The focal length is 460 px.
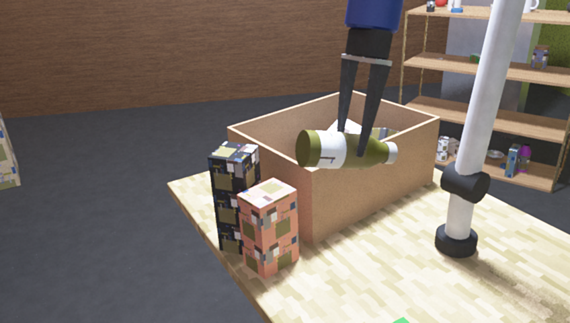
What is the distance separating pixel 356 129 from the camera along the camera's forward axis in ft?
3.60

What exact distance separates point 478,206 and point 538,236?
0.14 meters

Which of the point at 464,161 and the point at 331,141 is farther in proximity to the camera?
the point at 464,161

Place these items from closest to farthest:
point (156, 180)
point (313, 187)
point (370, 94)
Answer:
1. point (370, 94)
2. point (313, 187)
3. point (156, 180)

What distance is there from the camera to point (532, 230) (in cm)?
94.4

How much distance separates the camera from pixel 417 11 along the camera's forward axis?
249.5cm

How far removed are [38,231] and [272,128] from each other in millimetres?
1725

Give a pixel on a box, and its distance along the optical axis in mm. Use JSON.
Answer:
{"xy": [229, 182], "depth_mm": 841}

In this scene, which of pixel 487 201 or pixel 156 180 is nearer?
pixel 487 201

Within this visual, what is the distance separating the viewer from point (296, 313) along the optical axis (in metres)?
0.77

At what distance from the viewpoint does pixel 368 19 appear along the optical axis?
54.1 centimetres

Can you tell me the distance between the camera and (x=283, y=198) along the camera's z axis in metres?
0.81

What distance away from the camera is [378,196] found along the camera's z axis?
3.345 ft

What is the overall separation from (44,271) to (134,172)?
3.035 feet

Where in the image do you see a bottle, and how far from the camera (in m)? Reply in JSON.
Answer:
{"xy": [341, 151], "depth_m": 0.583}

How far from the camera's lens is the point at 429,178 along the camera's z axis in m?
1.13

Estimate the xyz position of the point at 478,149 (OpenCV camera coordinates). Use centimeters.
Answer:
(33.7, -2.0, 79.3)

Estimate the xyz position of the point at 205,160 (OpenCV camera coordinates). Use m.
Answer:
(-0.513, -0.007, 2.942)

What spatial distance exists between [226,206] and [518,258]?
0.56 m
